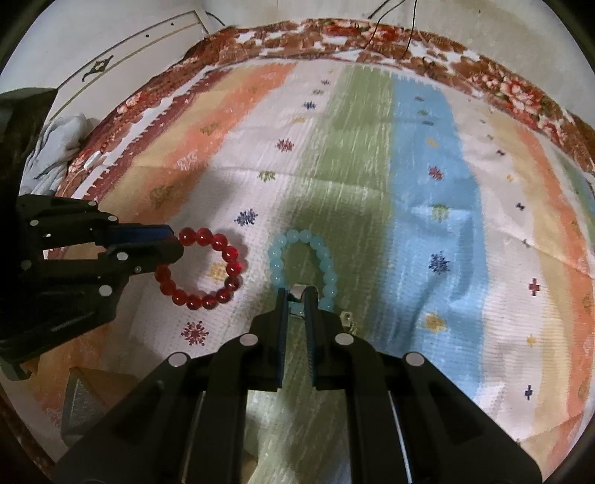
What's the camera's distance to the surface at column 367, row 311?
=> The camera is 6.5 inches from the surface at column 367, row 311.
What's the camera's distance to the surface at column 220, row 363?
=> The camera is 2.5 inches from the surface at column 220, row 363.
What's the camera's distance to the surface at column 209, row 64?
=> The camera is 20.4 inches from the surface at column 209, row 64.
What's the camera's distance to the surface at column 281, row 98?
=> The camera is 13.3 inches from the surface at column 281, row 98.
